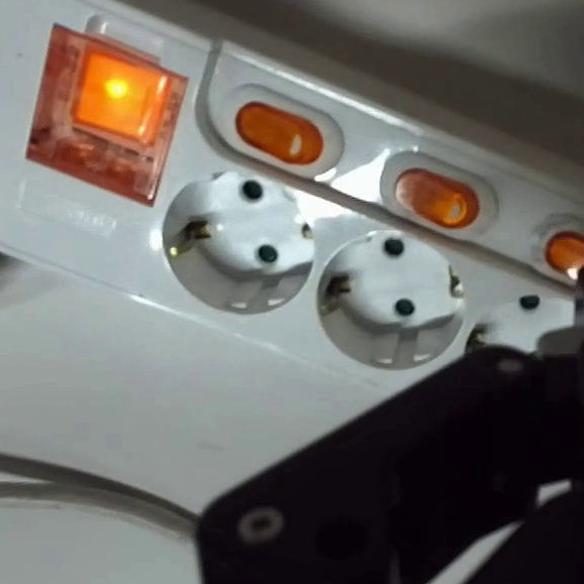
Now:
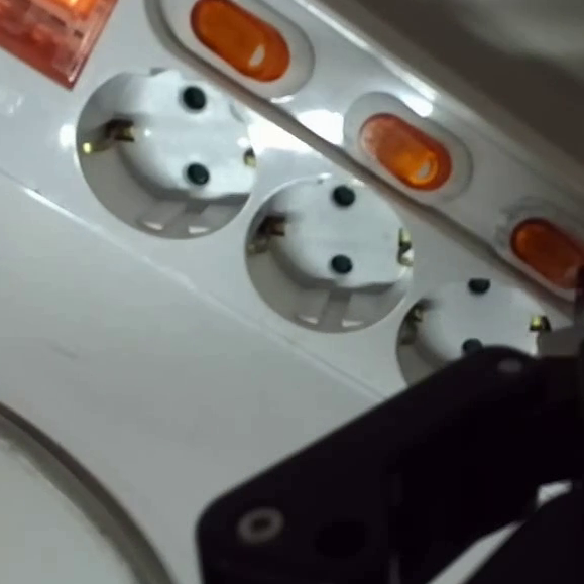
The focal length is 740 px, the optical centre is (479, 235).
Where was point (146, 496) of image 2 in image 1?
hidden
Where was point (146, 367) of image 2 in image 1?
[280, 445]
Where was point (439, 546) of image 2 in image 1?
on the gripper
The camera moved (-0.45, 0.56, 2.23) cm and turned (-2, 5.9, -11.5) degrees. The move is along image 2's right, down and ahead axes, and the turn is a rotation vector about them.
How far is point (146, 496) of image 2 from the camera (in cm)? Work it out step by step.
Same point in image 1: hidden, so can't triangulate
Depth by eye ≈ 25.0 cm
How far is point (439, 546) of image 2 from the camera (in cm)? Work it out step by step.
Same point in image 1: it moves with the camera, so can't triangulate
Depth by eye ≈ 10.8 cm
